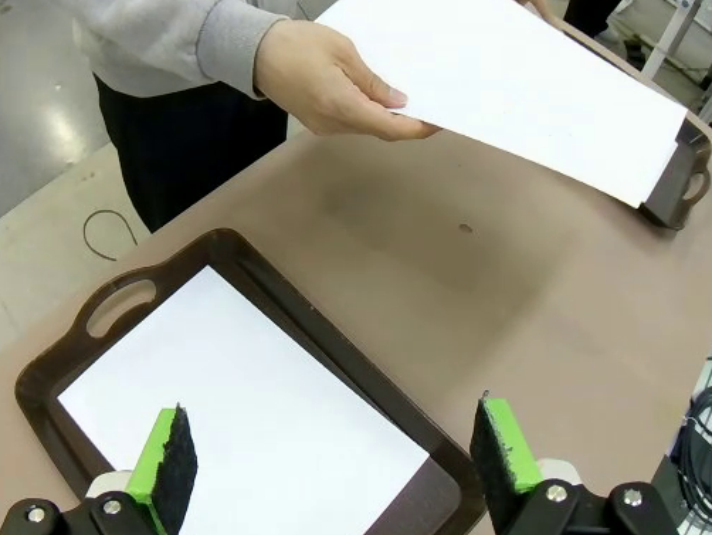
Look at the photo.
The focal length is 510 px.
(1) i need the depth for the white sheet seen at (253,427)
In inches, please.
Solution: 17.8 in
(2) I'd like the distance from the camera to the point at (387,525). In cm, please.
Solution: 42.2 cm
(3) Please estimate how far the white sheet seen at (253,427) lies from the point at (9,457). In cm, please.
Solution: 25.5 cm
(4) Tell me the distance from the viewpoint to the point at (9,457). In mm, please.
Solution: 400 mm
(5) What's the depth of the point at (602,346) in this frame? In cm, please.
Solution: 54.3 cm
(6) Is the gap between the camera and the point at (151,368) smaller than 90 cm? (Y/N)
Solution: Y
